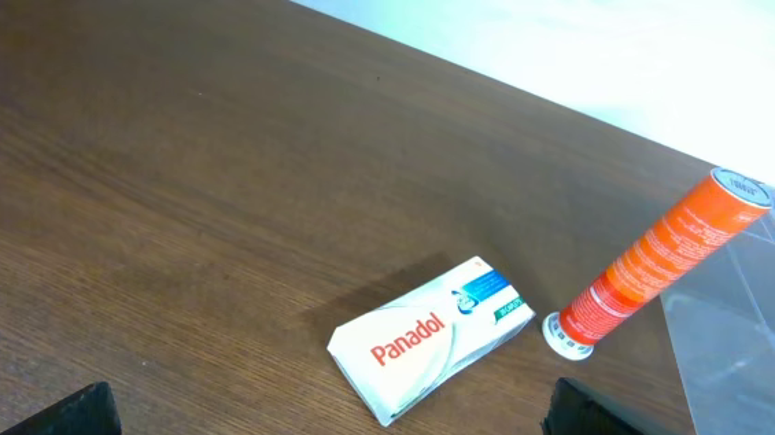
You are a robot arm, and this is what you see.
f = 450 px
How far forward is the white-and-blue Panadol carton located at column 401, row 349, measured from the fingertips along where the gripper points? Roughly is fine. Around 11 centimetres forward.
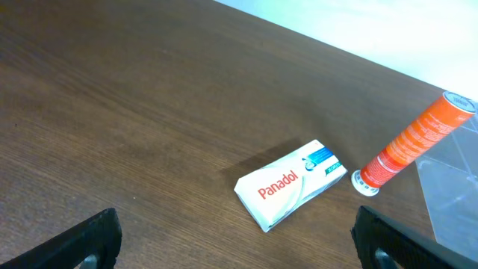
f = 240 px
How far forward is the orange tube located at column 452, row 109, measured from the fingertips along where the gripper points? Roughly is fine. Around 12 centimetres forward.
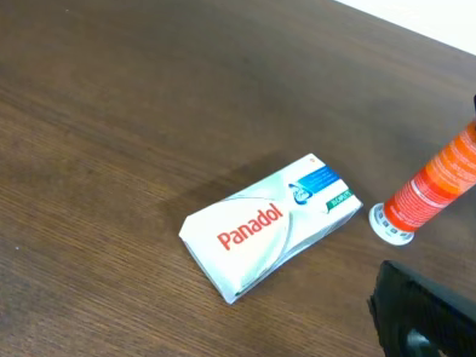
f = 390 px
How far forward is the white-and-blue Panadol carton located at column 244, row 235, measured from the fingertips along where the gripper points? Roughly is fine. Around 11 centimetres forward.
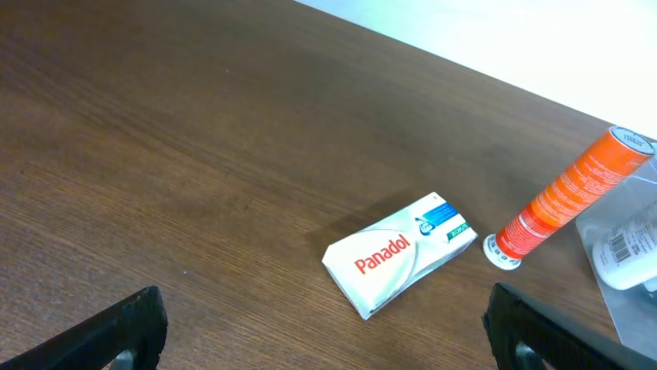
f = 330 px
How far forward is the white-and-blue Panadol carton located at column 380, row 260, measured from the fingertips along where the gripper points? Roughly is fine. Around 11 centimetres forward.
